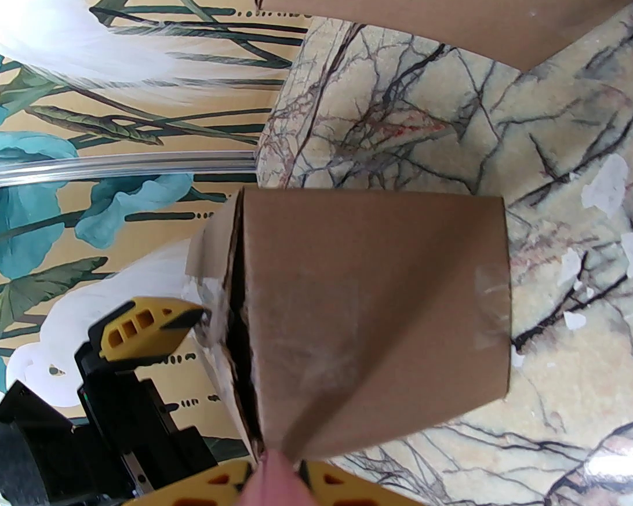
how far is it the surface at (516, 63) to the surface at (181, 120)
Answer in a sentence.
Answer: The segment joining the surface at (516, 63) and the surface at (181, 120) has a length of 24.3 in.
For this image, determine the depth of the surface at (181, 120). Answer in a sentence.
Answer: The z-distance from the camera to the surface at (181, 120) is 25.9 in.
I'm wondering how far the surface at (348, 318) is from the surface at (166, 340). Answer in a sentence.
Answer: The segment joining the surface at (166, 340) and the surface at (348, 318) has a length of 4.6 in.
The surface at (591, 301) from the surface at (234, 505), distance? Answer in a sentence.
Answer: The real-world distance between the surface at (591, 301) and the surface at (234, 505) is approximately 7.6 in.
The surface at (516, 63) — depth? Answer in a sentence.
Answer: The surface at (516, 63) lies at roughly 7.0 in from the camera.
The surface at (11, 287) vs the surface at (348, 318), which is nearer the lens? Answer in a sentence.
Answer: In the depth comparison of the surface at (11, 287) and the surface at (348, 318), the closer one is the surface at (348, 318).
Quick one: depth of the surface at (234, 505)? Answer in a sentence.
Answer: In camera coordinates, the surface at (234, 505) has a depth of 2.6 in.
